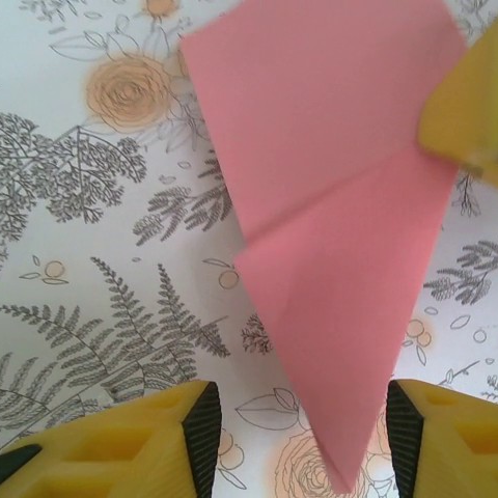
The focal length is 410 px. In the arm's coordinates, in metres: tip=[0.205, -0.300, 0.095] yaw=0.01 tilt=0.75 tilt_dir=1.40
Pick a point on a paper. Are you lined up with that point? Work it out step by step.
Paper: at (311, 88)
Where the gripper would land if lowered vertically: (271, 383)
Gap right in the image ≈ 0.009 m
Gap up in the image ≈ 0.099 m
Image right, in the arm's axes = (cos(yaw), sin(yaw)) = (cos(0.01), sin(0.01)) = (1.000, 0.010)
Image up, in the arm's axes = (-sin(yaw), cos(yaw)) = (-0.010, 1.000)
Move = gap right × image right + gap up × image up = 0.009 × (1.000, 0.010) + 0.099 × (-0.010, 1.000) = (0.008, 0.099) m
Target = tip + move = (0.205, -0.300) + (0.008, 0.099) = (0.213, -0.201) m
Length of the move = √(0.008² + 0.099²) = 0.099 m
Lined up (within 0.02 m)? 0.099 ≥ 0.02, so no
